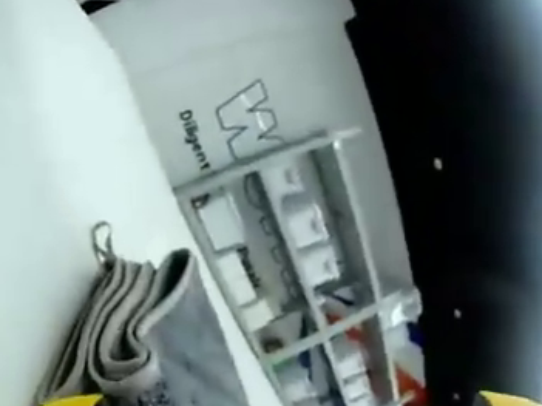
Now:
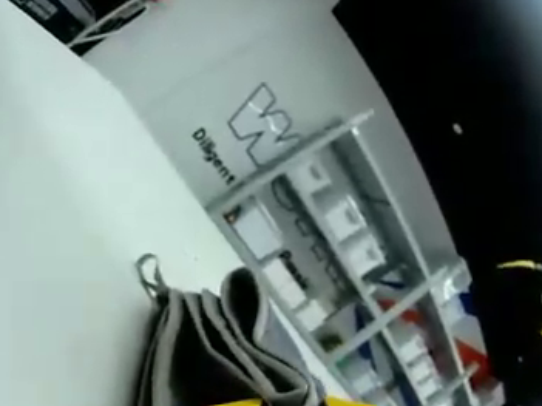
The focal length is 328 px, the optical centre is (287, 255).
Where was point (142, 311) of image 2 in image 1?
[88, 274]
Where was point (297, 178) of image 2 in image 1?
[270, 178]
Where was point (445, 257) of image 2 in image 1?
[400, 283]
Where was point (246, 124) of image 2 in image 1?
[233, 115]
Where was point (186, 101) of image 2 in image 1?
[180, 79]
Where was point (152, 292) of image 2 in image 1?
[101, 258]
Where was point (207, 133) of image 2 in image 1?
[193, 116]
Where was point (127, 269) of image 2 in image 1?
[83, 233]
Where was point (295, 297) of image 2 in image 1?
[245, 293]
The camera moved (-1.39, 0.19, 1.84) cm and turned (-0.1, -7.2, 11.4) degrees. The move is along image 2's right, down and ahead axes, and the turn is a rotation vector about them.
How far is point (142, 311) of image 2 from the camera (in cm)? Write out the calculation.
Match in image 1: (88, 274)
Lens distortion: too large to triangulate
Depth by eye ≈ 22.7 cm
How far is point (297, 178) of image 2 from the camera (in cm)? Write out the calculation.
Match in image 1: (270, 178)
Lens distortion: small
Corrected for the turn = (270, 178) rotated by (0.1, 7.2, -11.4) degrees = (296, 178)
Parallax in x = 296 − 297 = -1 px, too small to triangulate
Depth by eye ≈ 263.9 cm
